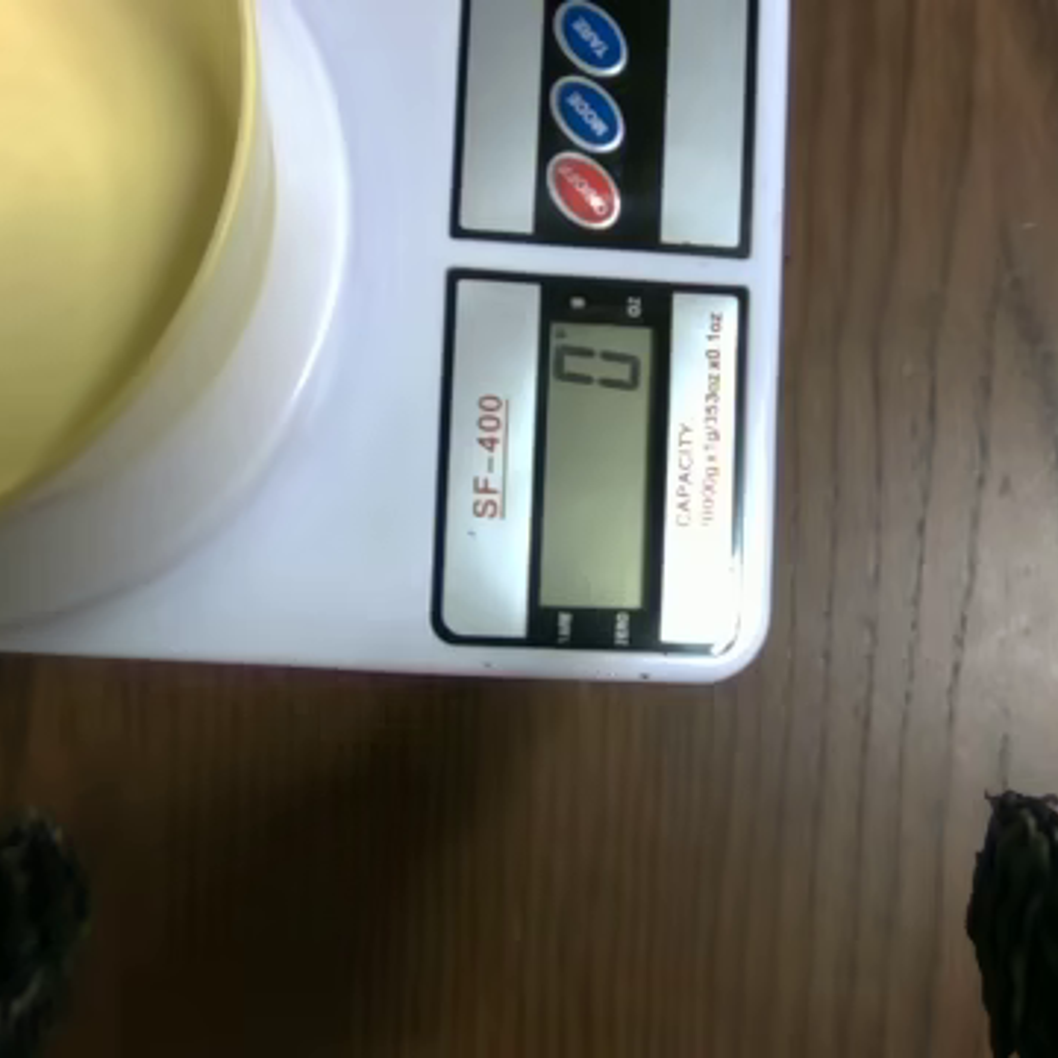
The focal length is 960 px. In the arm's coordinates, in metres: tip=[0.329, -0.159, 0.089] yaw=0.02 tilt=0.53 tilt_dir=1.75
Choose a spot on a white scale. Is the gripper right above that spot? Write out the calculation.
White scale: at (456, 483)
Where the gripper would land: (569, 731)
Error right in the picture ≈ -0.019 m
Error up in the picture ≈ 0.046 m
Picture right, in the arm's axes = (cos(yaw), sin(yaw)) = (cos(0.02), sin(0.02)) = (1.000, 0.020)
Picture up, in the arm's axes = (-sin(yaw), cos(yaw)) = (-0.020, 1.000)
Move = error right × picture right + error up × picture up = -0.019 × (1.000, 0.020) + 0.046 × (-0.020, 1.000) = (-0.020, 0.046) m
New position = tip + move = (0.329, -0.159) + (-0.020, 0.046) = (0.309, -0.113) m
Length of the move = √((-0.020)² + 0.046²) = 0.050 m
Lined up (within 0.02 m)? 0.050 ≥ 0.02, so no
